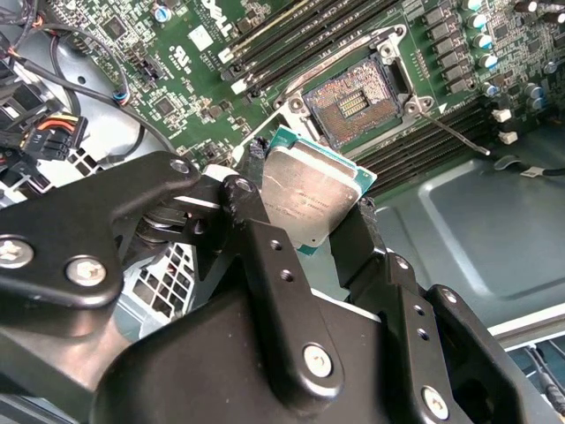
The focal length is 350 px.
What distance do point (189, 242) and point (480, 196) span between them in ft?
0.745

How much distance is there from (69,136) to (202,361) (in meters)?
0.232

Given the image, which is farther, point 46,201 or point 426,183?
point 426,183

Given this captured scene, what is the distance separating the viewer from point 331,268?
282 millimetres

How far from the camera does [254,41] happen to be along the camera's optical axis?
0.234 m

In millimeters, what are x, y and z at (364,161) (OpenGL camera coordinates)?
(67, 40, -284)

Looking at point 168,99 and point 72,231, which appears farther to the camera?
point 168,99

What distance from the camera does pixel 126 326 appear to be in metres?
0.278

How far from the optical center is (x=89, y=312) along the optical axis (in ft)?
0.198

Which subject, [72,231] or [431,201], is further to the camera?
[431,201]

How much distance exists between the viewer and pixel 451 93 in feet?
0.826

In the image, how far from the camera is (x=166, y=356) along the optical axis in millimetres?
58

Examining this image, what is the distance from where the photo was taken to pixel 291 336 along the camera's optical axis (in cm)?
6.5

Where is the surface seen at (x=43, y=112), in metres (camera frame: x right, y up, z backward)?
(-0.144, 0.059, -0.209)

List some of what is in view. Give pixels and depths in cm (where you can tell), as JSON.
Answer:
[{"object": "cpu", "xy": [310, 190], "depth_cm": 14.8}, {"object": "thin locking lever", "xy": [455, 132]}]

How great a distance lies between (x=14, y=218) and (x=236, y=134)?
0.217 meters

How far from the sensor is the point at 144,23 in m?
0.231

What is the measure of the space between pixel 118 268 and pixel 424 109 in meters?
0.251
